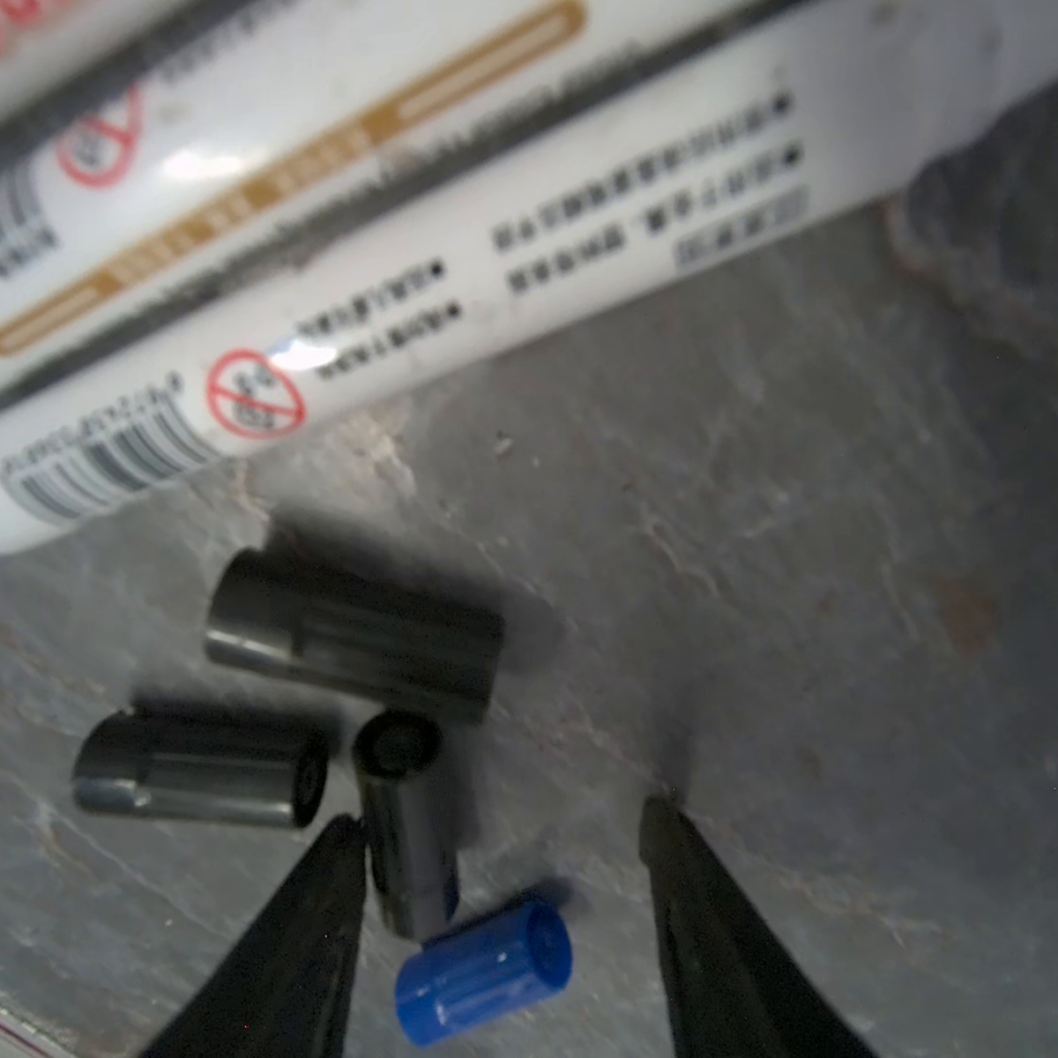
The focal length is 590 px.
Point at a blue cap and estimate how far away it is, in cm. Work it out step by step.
Location: (483, 971)
Opposite edges: (397, 1009), (569, 936)
Size in pixels = sqrt((569 - 397)^2 + (1009 - 936)^2) = 187 px
Physical size: about 3.3 cm
Distance from the camera = focal length * physical size / size in pixels = 590 * 3.3 / 187 = 10.4 cm
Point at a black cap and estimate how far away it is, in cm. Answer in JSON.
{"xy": [406, 825], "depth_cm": 8.6}
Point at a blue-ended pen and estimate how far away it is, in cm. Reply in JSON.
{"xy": [382, 302], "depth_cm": 4.9}
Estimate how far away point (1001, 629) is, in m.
0.071
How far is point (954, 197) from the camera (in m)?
0.052
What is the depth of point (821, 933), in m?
0.103
